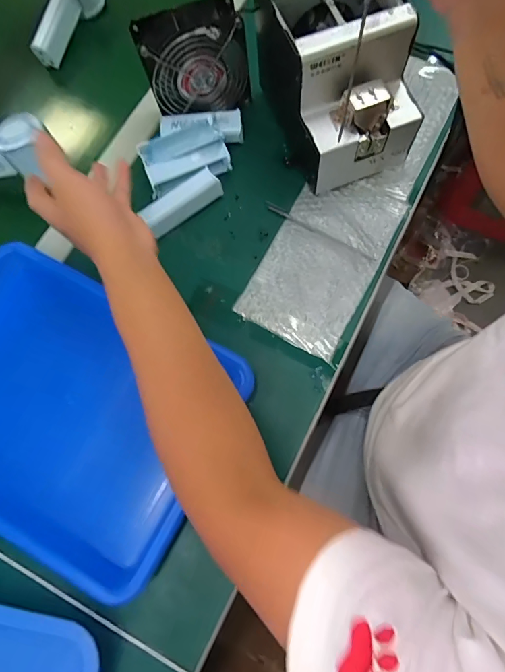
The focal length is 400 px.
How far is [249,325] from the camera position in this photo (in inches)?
17.77

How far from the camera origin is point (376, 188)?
18.84 inches

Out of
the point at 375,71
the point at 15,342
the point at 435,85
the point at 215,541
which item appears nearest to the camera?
the point at 215,541

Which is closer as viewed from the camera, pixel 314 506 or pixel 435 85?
pixel 314 506

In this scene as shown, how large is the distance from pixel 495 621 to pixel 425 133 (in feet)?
1.69

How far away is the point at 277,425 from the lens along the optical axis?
0.42m

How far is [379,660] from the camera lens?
17.7cm

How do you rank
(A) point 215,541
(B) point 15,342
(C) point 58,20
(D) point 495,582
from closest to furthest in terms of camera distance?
(D) point 495,582 < (A) point 215,541 < (B) point 15,342 < (C) point 58,20

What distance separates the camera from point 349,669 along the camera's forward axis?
0.600 feet

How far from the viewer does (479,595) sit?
17.5 centimetres

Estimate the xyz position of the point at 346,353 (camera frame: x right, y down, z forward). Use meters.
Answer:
(0.108, 0.019, 0.434)

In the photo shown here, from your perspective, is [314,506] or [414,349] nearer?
[314,506]

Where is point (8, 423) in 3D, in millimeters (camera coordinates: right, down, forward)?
(-249, 90, 435)

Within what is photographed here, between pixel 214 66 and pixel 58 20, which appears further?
pixel 58 20

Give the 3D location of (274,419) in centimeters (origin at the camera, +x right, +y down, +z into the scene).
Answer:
(2.7, 8.8, 42.2)

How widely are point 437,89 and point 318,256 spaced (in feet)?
0.96

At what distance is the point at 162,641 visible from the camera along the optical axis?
38.8cm

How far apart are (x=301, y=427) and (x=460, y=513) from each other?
203mm

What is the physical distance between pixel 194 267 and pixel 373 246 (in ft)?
0.70

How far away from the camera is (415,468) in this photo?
12.58 inches

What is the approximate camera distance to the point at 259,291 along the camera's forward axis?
0.46 metres

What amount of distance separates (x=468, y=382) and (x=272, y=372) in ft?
0.64

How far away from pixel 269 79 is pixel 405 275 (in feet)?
2.65
